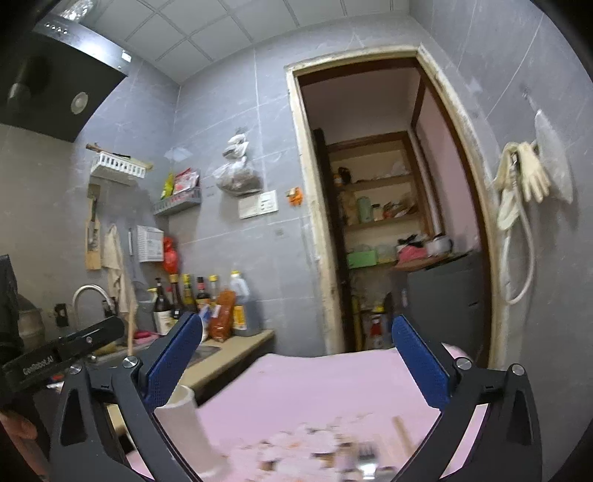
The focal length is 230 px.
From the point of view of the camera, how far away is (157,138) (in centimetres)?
100.6

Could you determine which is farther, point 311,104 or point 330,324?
point 311,104

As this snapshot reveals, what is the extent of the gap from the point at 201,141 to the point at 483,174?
1334 millimetres

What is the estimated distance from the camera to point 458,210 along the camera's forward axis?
1243mm

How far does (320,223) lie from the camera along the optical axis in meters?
0.848

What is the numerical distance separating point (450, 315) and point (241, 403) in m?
1.111

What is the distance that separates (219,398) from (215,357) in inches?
9.82

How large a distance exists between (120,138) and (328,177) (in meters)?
1.460

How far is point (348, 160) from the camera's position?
2.139 meters

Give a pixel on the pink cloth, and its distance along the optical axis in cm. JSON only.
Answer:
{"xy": [315, 386], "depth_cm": 38.4}

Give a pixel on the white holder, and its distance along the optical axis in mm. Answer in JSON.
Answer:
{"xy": [185, 423], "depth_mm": 157}

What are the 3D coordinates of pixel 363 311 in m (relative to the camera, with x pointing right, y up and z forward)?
(0.612, -0.571, 1.918)

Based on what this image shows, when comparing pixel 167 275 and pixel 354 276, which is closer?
pixel 167 275

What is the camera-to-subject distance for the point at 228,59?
1033 mm

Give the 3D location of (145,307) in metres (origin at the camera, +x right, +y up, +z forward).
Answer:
(-0.649, -0.260, 0.819)

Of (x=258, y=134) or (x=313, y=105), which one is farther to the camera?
(x=313, y=105)

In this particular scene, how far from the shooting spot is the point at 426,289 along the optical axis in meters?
1.008

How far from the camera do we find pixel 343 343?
840 millimetres

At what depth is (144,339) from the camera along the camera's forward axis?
0.733m
